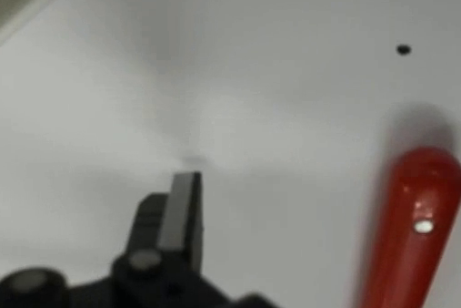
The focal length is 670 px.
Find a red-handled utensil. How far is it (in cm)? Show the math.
Position in the image: (410, 266)
Opposite edges: (372, 241), (441, 256)
Apparent span = sqrt((441 - 372)^2 + (256 - 241)^2) = 71 px
Real span ≈ 1.7 cm
Depth = focal length * real span / apparent span = 670 * 1.7 / 71 = 16.0 cm
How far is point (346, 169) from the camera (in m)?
0.17
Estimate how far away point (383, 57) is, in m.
0.15
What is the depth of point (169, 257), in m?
0.12
